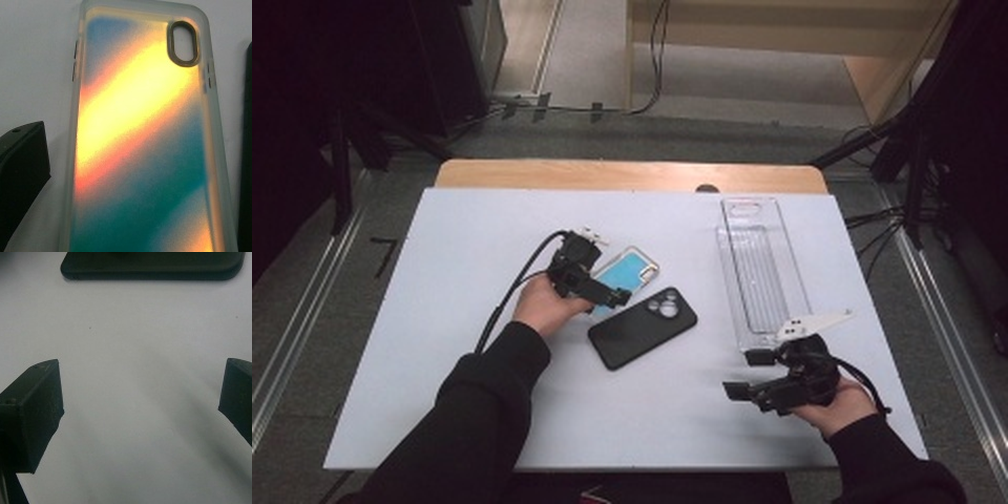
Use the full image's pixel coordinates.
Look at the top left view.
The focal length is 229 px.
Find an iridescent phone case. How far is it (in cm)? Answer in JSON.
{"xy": [145, 142], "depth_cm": 10.8}
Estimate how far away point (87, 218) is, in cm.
9.8
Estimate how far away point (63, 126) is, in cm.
11.0
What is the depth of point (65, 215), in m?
0.098
